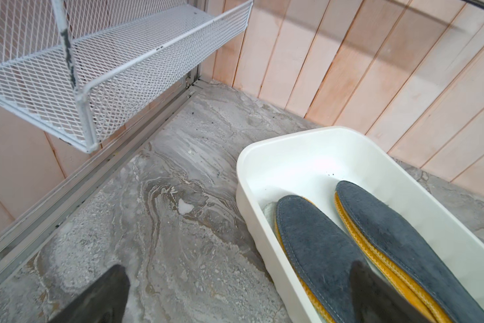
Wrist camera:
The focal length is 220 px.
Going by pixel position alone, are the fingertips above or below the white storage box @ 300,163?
In the shot, the fingertips are below the white storage box @ 300,163.
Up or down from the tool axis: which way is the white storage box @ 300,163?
Go down.
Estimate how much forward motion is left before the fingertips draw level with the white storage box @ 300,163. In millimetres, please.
229 mm forward.
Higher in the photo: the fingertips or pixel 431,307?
The fingertips are higher in the photo.
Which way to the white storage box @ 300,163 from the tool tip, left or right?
Right for the white storage box @ 300,163.
